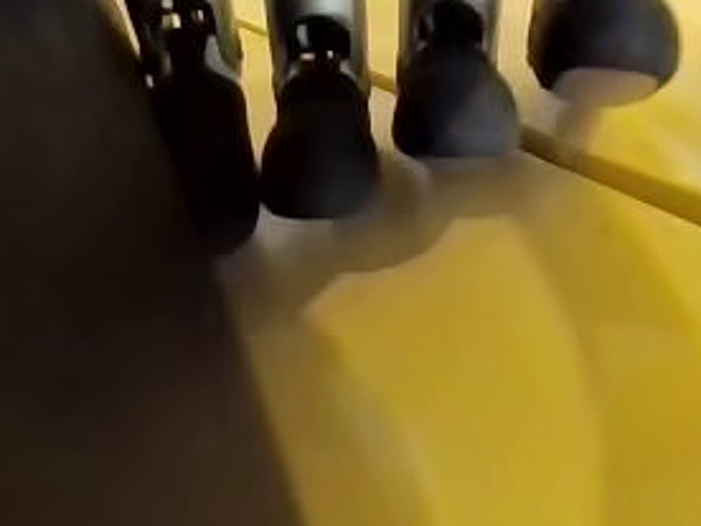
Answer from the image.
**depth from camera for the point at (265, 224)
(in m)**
0.163m.

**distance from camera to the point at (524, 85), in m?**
0.155m.

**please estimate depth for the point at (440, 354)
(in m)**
0.122m.

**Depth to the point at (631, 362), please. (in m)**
0.106m.

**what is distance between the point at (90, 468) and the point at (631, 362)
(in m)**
0.069m.

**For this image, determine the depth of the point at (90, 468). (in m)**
0.102m.

